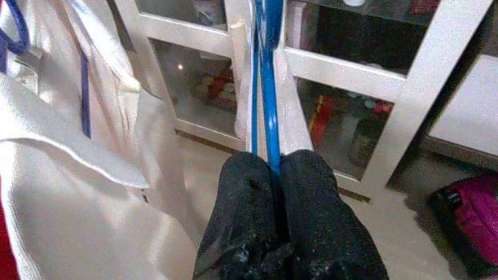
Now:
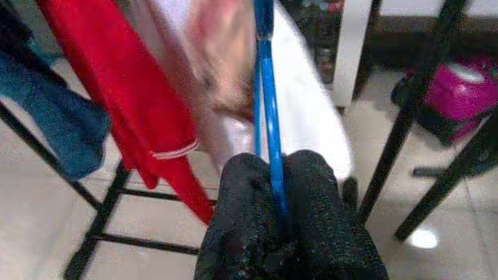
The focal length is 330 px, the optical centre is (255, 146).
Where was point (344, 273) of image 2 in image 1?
on the gripper
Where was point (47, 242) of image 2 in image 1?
hidden
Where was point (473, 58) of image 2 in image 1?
out of view
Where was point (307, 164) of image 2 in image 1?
on the gripper
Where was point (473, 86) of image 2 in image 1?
out of view
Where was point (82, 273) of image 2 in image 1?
out of view
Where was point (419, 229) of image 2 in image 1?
out of view
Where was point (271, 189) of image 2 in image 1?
on the gripper
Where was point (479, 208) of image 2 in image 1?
out of view
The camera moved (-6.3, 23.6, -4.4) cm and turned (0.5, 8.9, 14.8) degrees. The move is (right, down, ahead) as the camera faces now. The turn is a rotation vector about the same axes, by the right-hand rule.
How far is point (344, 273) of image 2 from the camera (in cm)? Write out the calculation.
Match in image 1: it moves with the camera, so can't triangulate
Depth by eye ≈ 5.5 cm
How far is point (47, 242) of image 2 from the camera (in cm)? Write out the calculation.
Match in image 1: hidden, so can't triangulate
Depth by eye ≈ 80.0 cm
